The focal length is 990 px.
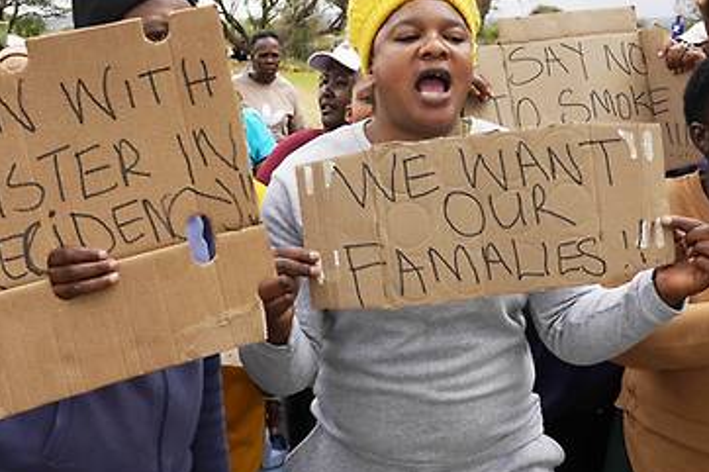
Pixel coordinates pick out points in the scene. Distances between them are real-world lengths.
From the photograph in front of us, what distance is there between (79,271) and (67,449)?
0.41 meters

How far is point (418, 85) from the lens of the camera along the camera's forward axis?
6.81 feet

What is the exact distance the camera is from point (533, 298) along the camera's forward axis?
7.13 feet

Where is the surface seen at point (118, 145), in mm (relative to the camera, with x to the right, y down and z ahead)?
(-403, -154, 1705)

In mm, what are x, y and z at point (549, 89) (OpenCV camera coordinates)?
(641, -483, 3219)

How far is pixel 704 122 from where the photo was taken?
2405 millimetres

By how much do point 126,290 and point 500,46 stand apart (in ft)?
6.23

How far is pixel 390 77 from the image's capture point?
2085mm

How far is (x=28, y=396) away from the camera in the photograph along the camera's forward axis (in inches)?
65.2

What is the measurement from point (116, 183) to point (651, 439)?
148 centimetres

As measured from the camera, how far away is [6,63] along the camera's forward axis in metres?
1.85

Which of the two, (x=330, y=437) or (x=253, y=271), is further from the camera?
(x=330, y=437)

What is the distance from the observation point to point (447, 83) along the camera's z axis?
2091 millimetres

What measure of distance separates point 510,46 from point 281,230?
1.49 meters

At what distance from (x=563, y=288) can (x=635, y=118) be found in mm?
1377

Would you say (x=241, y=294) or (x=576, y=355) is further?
(x=576, y=355)

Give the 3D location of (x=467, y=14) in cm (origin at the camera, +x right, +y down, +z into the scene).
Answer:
(25, -48, 215)

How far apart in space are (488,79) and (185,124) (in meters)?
1.68

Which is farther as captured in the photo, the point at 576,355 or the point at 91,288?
the point at 576,355

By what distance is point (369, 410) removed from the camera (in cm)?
201

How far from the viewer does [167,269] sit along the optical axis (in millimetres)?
1714
